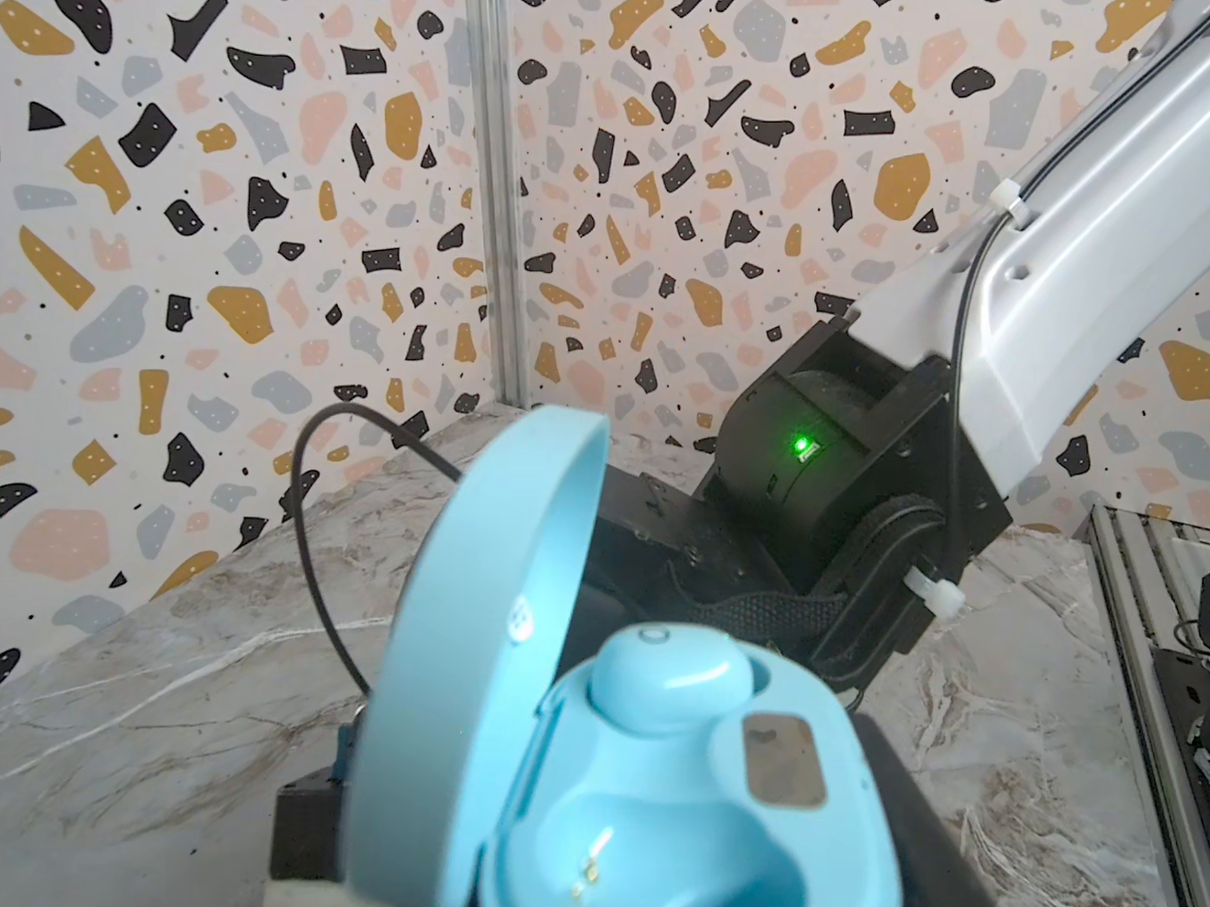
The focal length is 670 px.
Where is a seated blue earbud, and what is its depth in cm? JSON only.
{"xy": [666, 670], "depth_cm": 8.2}
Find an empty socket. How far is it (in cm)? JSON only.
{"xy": [657, 838], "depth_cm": 6.8}
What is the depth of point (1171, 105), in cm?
21.0
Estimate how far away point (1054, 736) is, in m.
0.450
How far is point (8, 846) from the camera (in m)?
0.353
